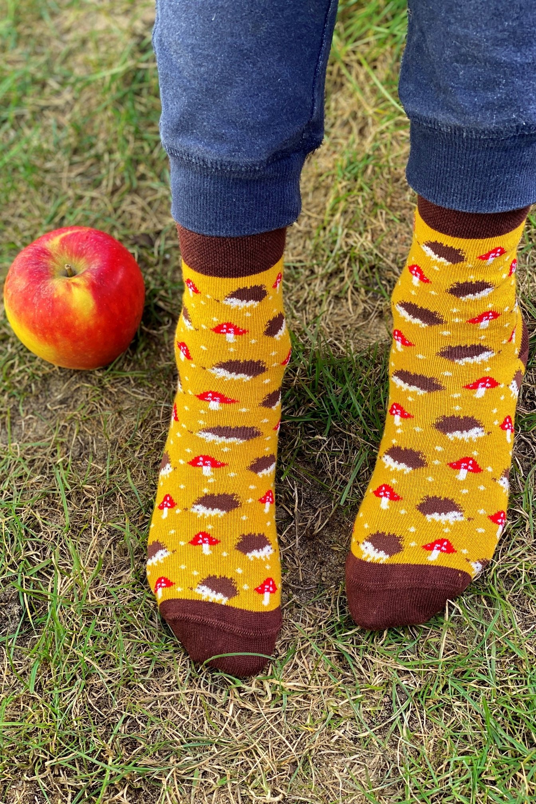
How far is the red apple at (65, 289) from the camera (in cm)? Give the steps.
Opposite edges: (73, 226), (73, 368)
True size ≈ 7.5 cm
Size in the image = 368 − 226 = 142 px
Focal length ≈ 1900 px
Distance = focal length × true size ÷ size in the image = 1900 × 7.5 ÷ 142 = 100.4 cm
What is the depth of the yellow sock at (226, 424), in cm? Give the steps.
Opposite edges: (223, 240), (212, 667)
True size ≈ 21.0 cm
Size in the image = √((223 − 212)² + (667 − 240)²) = 427 px
Distance = focal length × true size ÷ size in the image = 1900 × 21.0 ÷ 427 = 93.4 cm
